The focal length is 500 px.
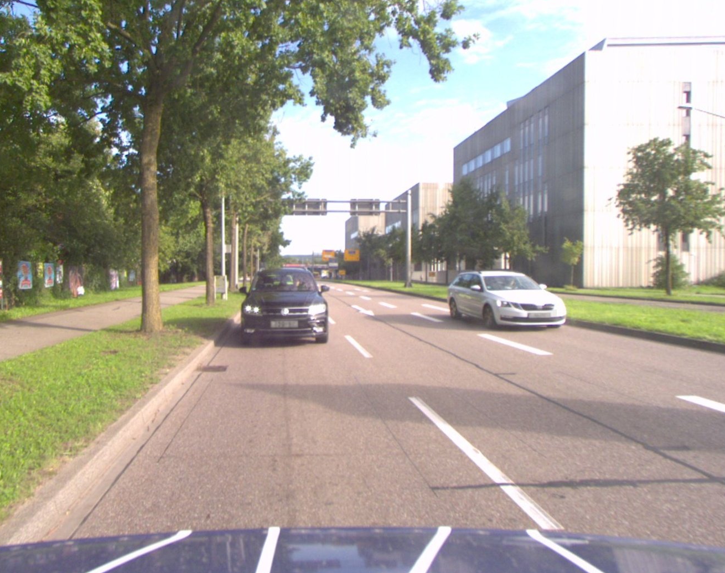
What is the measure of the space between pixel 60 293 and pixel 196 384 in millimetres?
18528

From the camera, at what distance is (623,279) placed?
55.0m

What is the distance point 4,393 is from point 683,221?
34905 millimetres

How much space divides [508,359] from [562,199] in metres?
53.2

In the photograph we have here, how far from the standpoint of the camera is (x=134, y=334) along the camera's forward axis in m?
11.7

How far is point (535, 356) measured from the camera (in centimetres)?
1007

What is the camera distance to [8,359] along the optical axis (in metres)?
8.03

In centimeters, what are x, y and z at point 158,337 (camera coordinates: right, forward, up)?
(-455, 1052, -113)

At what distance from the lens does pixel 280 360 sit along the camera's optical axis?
31.0 ft

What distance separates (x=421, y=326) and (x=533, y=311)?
286 centimetres

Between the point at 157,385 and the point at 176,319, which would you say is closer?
the point at 157,385

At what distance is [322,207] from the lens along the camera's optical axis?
36512mm

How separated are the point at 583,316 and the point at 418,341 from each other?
574 centimetres

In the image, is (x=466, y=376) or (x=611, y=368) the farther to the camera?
(x=611, y=368)

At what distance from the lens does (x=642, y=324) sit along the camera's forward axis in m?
13.0

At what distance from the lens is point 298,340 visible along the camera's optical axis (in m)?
10.4

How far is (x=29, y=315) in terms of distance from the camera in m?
14.1

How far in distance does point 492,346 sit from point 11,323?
12.4 metres

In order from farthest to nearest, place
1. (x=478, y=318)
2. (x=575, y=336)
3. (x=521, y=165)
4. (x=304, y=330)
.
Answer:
(x=521, y=165) > (x=478, y=318) > (x=575, y=336) > (x=304, y=330)

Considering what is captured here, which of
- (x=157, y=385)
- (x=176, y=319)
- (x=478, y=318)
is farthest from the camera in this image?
(x=176, y=319)

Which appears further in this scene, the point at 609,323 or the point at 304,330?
the point at 609,323

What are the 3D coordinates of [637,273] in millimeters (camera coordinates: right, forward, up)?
(26178, 55230, 1325)

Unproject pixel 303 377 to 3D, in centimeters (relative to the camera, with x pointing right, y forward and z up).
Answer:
(-99, 789, -142)
